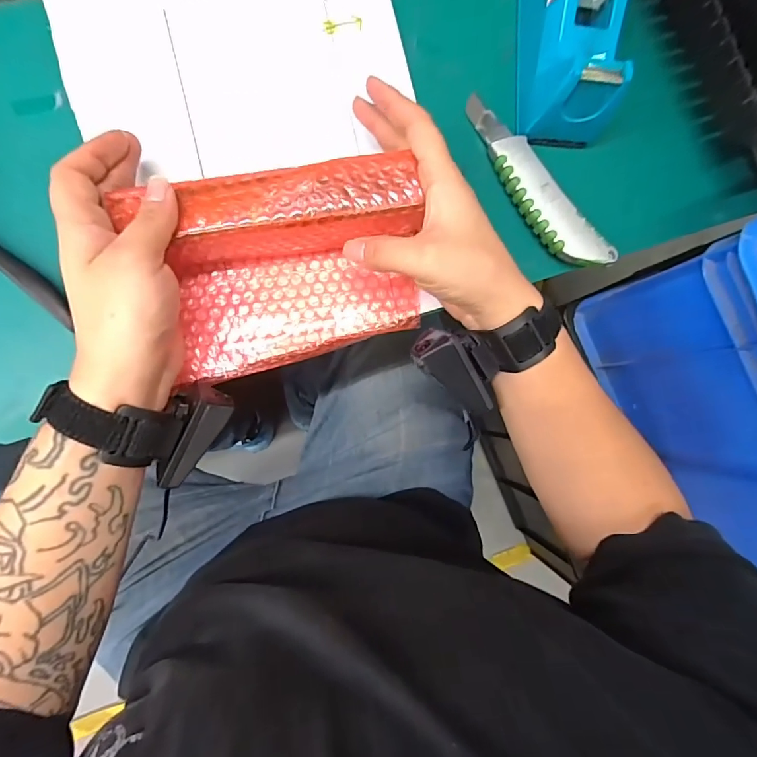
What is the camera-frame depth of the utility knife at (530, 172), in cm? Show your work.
Opposite edges: (468, 98), (604, 265)
Actual size across the view ≈ 16.8 cm
Size in the image = sqrt((604 - 468)^2 + (265 - 98)^2) = 215 px
Focal length ≈ 440 px
Distance = focal length * actual size / size in the image = 440 * 16.8 / 215 = 34.4 cm
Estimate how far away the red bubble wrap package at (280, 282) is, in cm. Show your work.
Opposite edges: (179, 290), (418, 290)
Actual size across the view ≈ 16.3 cm
Size in the image = 418 - 179 = 239 px
Distance = focal length * actual size / size in the image = 440 * 16.3 / 239 = 30.0 cm
